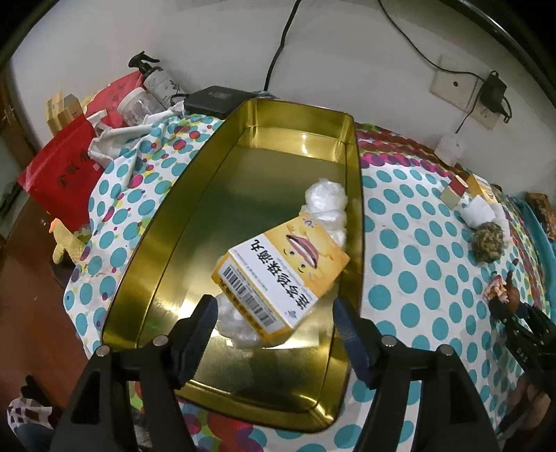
- Which of the spray bottle and the gold tin box is at the front, depth-wise?
= gold tin box
- The yellow medicine carton width, in centimetres? Leave out the unit.
= 5.1
- what's the real distance the yellow medicine carton at pixel (278, 271) to the spray bottle at pixel (156, 79)
(in centimetres) Leave out the unit.
= 47.8
